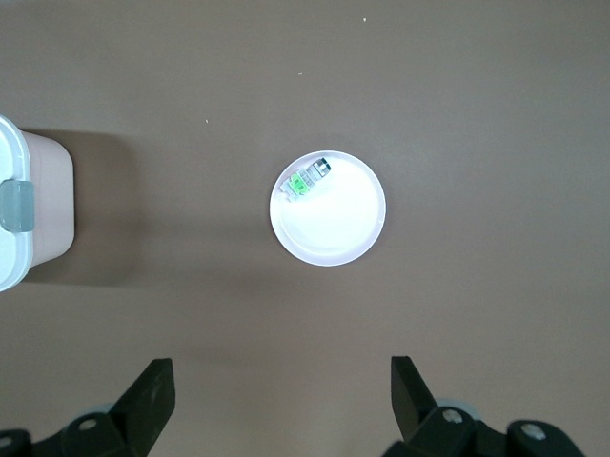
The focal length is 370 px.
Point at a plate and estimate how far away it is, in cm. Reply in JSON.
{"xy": [329, 228], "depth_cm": 60.5}
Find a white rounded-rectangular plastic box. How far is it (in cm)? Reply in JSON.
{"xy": [34, 159], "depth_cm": 49.1}
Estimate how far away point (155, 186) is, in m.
0.606
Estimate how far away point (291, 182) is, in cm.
57.2
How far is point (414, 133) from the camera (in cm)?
58.7
